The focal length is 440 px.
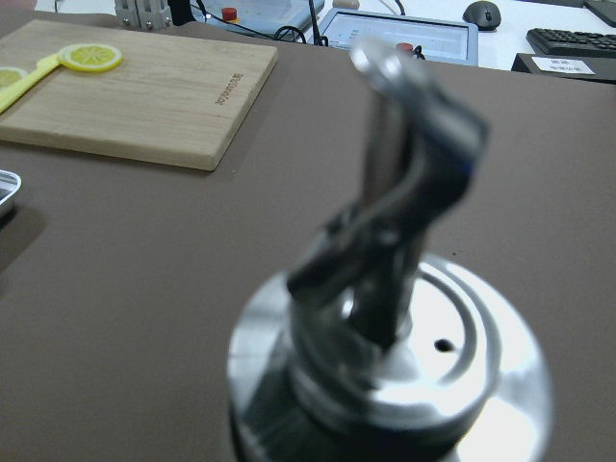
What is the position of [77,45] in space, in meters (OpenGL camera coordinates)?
(-0.264, 0.210, -0.506)

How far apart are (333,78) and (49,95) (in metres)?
0.30

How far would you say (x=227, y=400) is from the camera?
0.24 metres

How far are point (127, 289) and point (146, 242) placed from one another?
4.3cm

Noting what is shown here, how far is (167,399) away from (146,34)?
1.576ft

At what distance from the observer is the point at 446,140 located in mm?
119

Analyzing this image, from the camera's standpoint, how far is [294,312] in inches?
7.73

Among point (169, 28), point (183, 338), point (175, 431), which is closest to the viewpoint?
point (175, 431)

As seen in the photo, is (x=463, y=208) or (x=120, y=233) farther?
(x=463, y=208)

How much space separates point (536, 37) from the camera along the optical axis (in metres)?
0.87

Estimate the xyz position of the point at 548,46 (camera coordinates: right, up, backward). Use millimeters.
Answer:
(444, 340, -825)

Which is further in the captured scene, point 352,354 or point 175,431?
point 175,431

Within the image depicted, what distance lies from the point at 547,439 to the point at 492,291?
0.09 metres

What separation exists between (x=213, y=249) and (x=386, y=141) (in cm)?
21.8

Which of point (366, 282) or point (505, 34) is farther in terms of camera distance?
point (505, 34)

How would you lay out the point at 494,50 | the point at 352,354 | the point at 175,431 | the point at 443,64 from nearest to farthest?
the point at 352,354 < the point at 175,431 < the point at 443,64 < the point at 494,50

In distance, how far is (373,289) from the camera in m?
0.17

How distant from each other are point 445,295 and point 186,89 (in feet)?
1.20

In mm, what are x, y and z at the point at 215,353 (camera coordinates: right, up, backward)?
(-55, -73, -262)

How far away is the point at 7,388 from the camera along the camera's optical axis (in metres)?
0.24

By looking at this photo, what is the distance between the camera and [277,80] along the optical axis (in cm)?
51.5

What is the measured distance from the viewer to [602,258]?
0.33 metres

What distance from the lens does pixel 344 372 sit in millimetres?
183
